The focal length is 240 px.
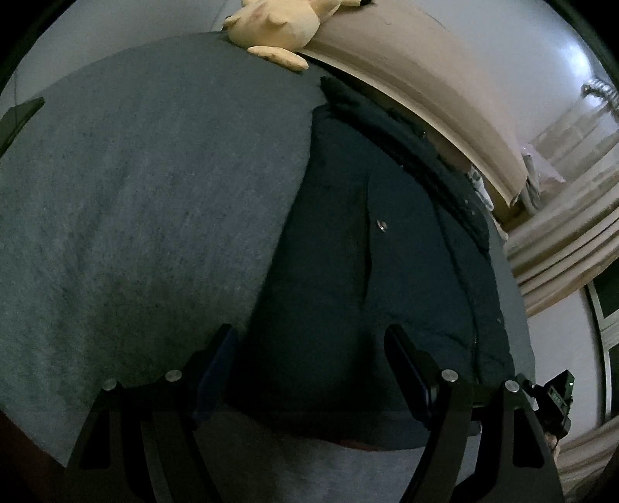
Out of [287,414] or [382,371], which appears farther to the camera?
[382,371]

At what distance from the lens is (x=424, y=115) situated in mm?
616

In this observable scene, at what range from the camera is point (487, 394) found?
0.06 metres

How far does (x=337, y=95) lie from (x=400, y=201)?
206 millimetres

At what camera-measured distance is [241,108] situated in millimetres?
201

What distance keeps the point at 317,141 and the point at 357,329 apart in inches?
7.77

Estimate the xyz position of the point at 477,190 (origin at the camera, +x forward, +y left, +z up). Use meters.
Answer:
(1.028, -0.930, 0.423)

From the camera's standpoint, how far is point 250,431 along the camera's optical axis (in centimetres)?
9.4

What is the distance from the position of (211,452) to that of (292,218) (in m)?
0.15

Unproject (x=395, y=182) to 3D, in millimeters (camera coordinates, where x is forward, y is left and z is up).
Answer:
(280, -110, 108)

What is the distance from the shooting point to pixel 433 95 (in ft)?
1.83

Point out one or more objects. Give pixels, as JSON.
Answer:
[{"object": "beige headboard", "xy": [406, 65]}]

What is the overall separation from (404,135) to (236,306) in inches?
13.16

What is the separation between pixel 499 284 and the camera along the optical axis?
477mm

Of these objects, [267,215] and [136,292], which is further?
[267,215]

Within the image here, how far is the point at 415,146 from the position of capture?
308mm

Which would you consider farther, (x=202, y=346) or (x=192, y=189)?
(x=192, y=189)

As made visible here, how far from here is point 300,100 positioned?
0.29 metres
